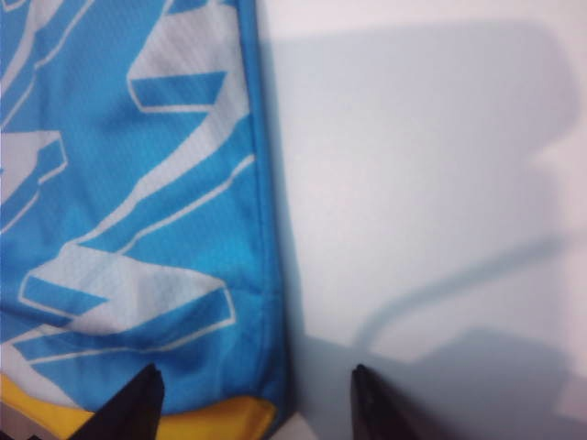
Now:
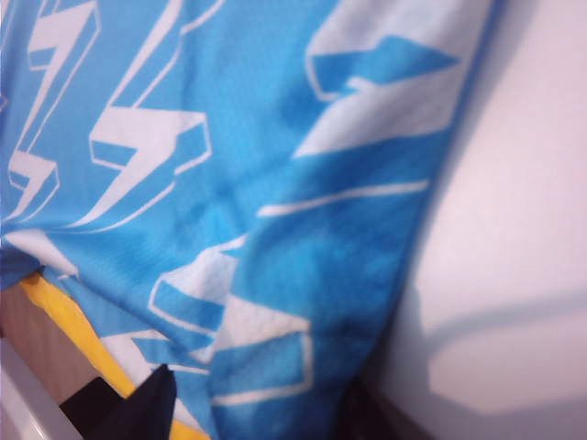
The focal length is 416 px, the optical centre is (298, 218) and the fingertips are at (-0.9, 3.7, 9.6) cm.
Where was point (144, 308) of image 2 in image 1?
[15, 302]
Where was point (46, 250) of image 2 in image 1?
out of view
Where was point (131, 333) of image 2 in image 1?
[12, 339]
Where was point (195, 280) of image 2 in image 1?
[57, 270]
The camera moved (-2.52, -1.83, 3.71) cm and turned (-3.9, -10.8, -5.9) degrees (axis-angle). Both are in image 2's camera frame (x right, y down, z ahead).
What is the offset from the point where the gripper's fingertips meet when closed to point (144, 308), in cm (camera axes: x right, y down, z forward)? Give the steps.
In image 1: (15, 302)
Lens distortion: small
Corrected for the turn = (15, 302) rotated by (3.9, 10.8, 5.9) degrees = (115, 244)
Shift in y = 244 - 308 = -64 px
Pixels from centre = 244 - 218 = 26 px
Depth = (focal length * move down - pixels from centre * move ahead) / shift = (416 * (-1.83) - 26 * 3.71) / (-64) = (-761.28 - 96.46) / (-64) = -857.74 / (-64) = 13.4 cm
Right of the camera = (x - centre x) * depth / focal length = (144 - 298) * 13.4 / 416 = -5.0 cm
Down from the camera = (y - centre y) * depth / focal length = (308 - 218) * 13.4 / 416 = 2.9 cm
From the fingertips = (right, down, depth) - fingertips = (-5.0, 2.9, 13.4) - (-0.9, 3.7, 9.6) = (-4.1, -0.8, 3.8) cm
Would closing now pinch that exact spot? no
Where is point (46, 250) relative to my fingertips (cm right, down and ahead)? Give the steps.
In image 1: out of view, so can't triangulate
Estimated depth ≈ 19.4 cm
Right of the camera = (x - centre x) * depth / focal length = (46 - 298) * 19.4 / 416 = -11.8 cm
Down from the camera = (y - centre y) * depth / focal length = (250 - 218) * 19.4 / 416 = 1.5 cm
From the fingertips = (right, down, depth) - fingertips = (-11.8, 1.5, 19.4) - (-0.9, 3.7, 9.6) = (-10.9, -2.2, 9.8) cm
Would closing now pinch that exact spot? no
